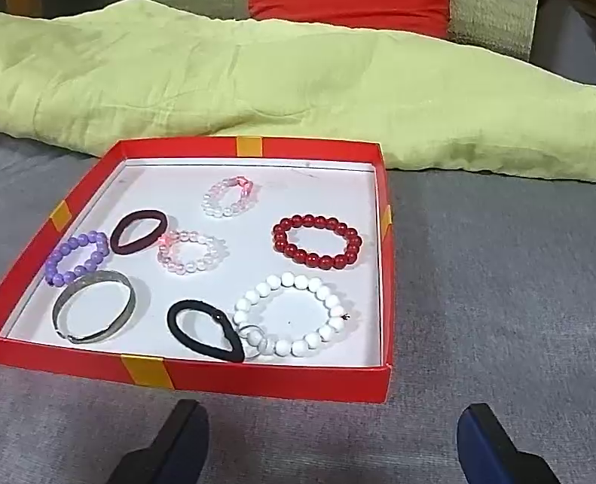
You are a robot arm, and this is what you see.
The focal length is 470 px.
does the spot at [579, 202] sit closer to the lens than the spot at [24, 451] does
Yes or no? no
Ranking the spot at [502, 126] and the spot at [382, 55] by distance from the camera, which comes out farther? the spot at [382, 55]
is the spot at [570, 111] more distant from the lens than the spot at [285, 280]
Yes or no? yes
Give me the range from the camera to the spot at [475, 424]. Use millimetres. around 97 millimetres
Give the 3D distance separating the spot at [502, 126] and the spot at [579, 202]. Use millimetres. around 115 millimetres
